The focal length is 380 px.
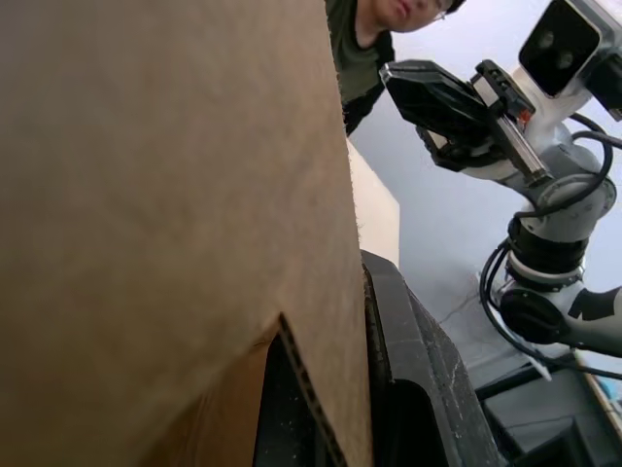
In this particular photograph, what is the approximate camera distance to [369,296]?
0.074 meters

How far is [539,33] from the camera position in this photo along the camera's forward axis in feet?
0.724

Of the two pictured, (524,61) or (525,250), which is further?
(525,250)

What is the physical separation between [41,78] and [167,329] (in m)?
0.055

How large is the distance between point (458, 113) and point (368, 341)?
197 millimetres

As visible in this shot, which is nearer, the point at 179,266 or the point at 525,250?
the point at 179,266

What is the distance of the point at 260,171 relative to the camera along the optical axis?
7.1 centimetres

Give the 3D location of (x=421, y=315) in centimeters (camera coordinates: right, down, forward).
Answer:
(2.1, 1.6, 7.1)

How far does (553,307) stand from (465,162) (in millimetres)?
204

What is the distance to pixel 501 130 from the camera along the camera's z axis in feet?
0.731

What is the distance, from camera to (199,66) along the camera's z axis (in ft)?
0.225

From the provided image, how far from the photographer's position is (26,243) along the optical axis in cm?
4.1

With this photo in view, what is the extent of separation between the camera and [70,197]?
0.067 meters

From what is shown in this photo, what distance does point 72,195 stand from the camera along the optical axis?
70 millimetres

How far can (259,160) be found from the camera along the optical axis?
7.1 centimetres

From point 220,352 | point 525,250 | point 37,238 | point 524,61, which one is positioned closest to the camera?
point 37,238

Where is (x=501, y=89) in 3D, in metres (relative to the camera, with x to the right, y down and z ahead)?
(0.115, -0.085, 0.229)

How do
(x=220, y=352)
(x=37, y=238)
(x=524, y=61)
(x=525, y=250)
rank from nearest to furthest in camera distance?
(x=37, y=238) → (x=220, y=352) → (x=524, y=61) → (x=525, y=250)

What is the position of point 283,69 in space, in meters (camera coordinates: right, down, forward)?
(-0.005, -0.027, 0.064)

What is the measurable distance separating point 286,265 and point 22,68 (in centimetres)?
6.5
